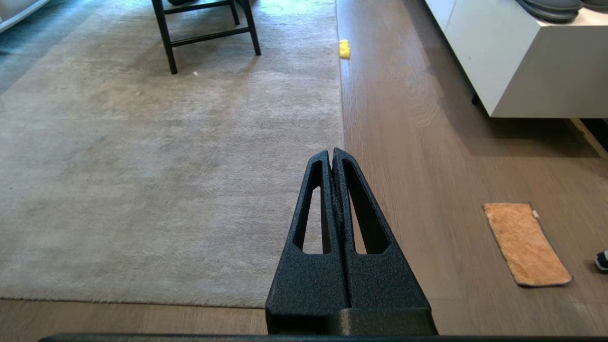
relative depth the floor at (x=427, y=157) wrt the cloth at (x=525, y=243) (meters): 0.22
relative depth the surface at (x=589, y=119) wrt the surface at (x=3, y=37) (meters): -0.52
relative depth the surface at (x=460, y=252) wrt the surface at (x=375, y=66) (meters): -0.59
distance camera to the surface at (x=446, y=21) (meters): 1.38
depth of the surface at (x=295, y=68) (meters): 1.39
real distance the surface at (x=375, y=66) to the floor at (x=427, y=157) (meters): 0.58
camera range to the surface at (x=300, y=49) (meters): 1.51
